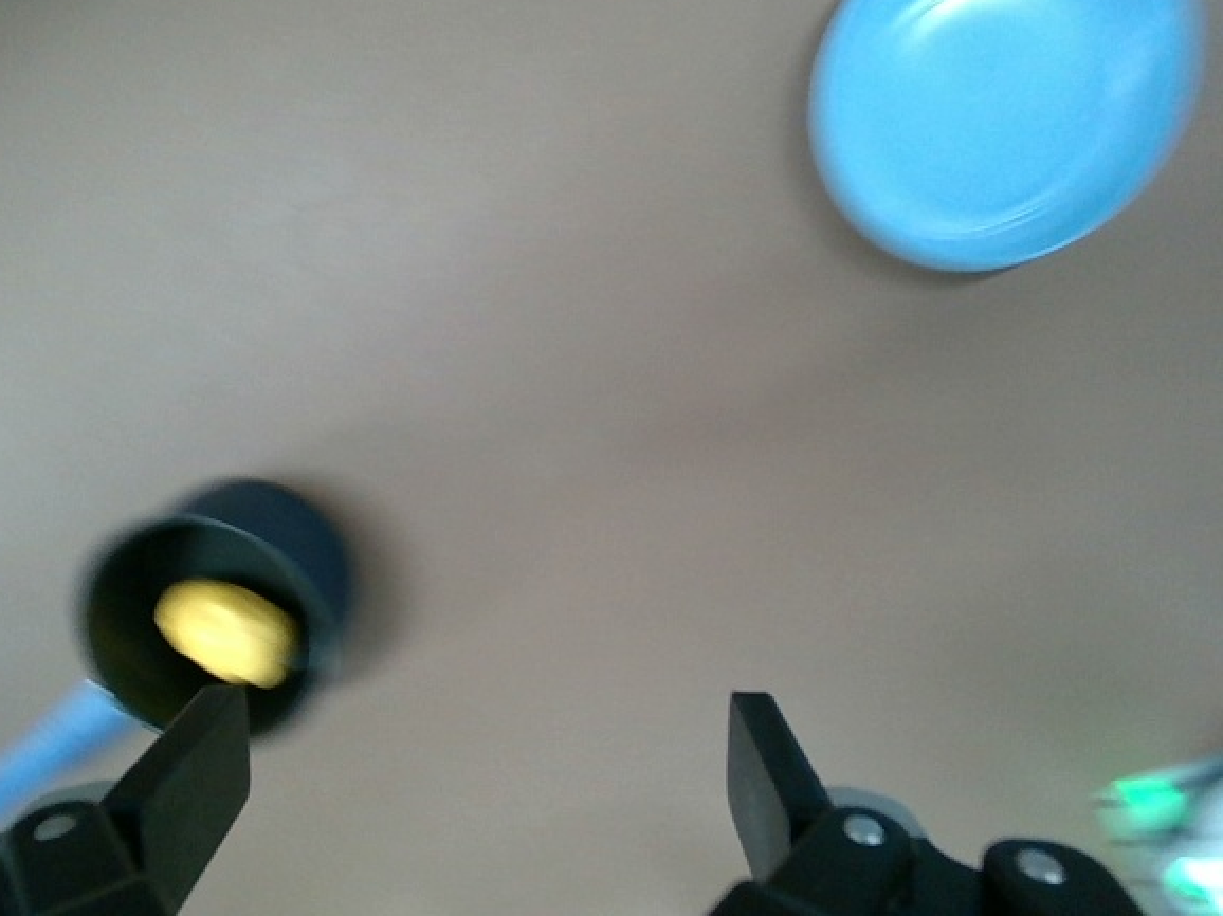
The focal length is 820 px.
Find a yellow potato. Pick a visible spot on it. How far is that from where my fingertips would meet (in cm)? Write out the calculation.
Where the fingertips would meet: pixel (497, 709), depth ≈ 16.4 cm
Yellow potato: pixel (218, 625), depth ≈ 55.3 cm
Ahead = object depth - fingertip depth = 55.3 - 16.4 = 38.9 cm
Right of the fingertips ≈ -21.5 cm
Down from the fingertips ≈ 8.5 cm
Total distance = sqrt(ahead^2 + right^2 + down^2) = sqrt(38.9^2 + (-21.5)^2 + 8.5^2) = 45.3 cm
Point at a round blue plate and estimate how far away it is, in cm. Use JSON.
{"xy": [1008, 68], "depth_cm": 47.3}
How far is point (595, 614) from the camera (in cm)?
59.4
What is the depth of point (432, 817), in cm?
65.3
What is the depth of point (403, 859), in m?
0.666
